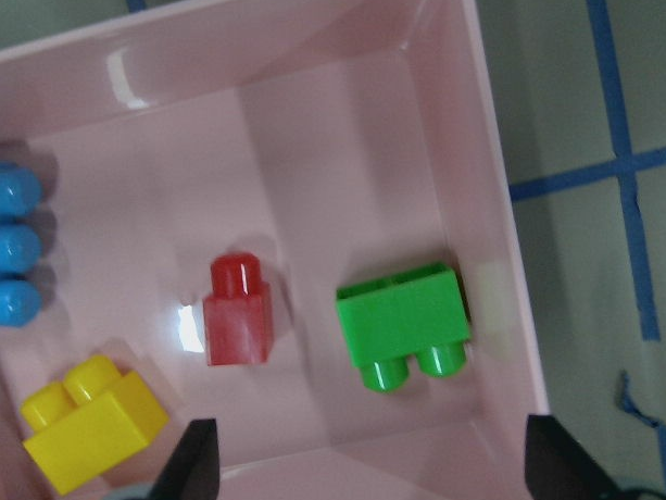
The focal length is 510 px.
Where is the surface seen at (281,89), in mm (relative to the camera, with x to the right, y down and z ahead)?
(-28, -89, 279)

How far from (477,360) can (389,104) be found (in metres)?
0.150

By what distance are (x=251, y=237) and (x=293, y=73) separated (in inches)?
3.72

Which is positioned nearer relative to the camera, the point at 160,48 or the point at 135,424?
the point at 160,48

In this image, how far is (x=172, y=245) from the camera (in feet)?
0.959

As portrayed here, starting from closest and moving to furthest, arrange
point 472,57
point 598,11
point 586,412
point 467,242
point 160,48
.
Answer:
point 472,57 → point 160,48 → point 467,242 → point 598,11 → point 586,412

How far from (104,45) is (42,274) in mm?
167

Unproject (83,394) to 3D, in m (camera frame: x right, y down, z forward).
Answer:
(-0.137, 0.079, 0.278)

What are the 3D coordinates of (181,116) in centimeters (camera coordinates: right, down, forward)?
(-8.4, -7.4, 28.2)

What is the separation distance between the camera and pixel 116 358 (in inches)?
11.93

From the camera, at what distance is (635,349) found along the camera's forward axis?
294mm

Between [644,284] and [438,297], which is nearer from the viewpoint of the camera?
[438,297]

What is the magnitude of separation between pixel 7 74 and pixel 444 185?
0.198 metres

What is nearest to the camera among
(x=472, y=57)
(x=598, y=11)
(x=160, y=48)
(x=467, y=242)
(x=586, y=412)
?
(x=472, y=57)

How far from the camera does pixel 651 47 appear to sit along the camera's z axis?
27.1 cm

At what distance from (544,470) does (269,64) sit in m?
0.214

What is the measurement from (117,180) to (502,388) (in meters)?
0.234

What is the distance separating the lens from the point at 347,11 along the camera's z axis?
0.211m

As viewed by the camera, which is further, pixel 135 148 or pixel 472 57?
pixel 135 148

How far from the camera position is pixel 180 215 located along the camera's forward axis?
29.0 cm

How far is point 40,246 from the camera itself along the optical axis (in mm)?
287

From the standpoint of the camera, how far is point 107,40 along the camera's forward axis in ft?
0.599

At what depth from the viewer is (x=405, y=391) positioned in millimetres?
300
